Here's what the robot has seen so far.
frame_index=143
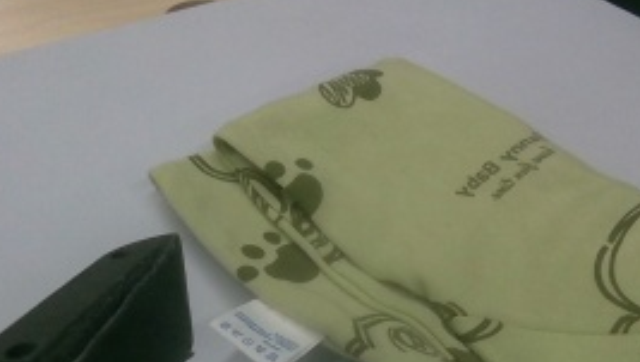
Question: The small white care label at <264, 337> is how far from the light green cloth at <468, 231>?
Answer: 7.9 cm

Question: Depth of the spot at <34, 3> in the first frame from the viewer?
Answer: 33.2 cm

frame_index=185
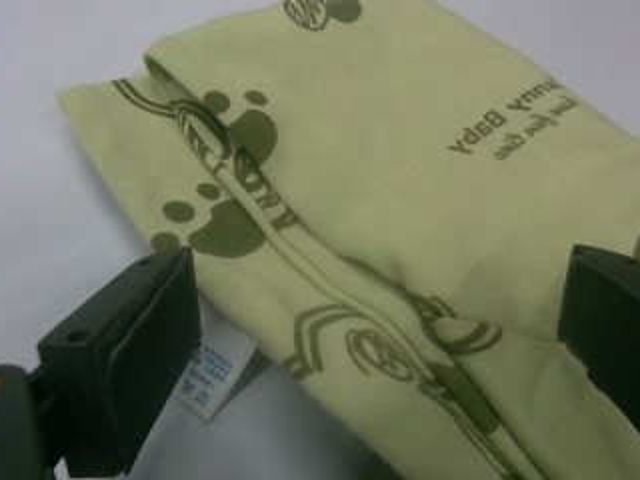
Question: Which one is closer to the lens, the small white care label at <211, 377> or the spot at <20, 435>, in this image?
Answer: The spot at <20, 435>

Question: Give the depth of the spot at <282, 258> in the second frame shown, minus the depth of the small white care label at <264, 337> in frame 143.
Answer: -3.6 cm

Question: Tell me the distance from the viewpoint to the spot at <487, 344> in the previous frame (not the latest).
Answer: 14.7 cm

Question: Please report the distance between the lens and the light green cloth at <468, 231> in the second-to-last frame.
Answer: 17.6 cm

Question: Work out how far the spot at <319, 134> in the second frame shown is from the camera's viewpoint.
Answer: 12.6 cm

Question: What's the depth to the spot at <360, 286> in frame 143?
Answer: 16.7 cm

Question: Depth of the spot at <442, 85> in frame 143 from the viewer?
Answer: 23.0 cm

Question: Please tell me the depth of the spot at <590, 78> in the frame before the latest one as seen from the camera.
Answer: 29.6 cm

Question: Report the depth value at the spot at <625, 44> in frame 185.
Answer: 21.1 cm

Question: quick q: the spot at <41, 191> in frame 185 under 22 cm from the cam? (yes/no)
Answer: Yes

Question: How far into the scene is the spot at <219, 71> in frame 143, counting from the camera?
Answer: 26.4 cm

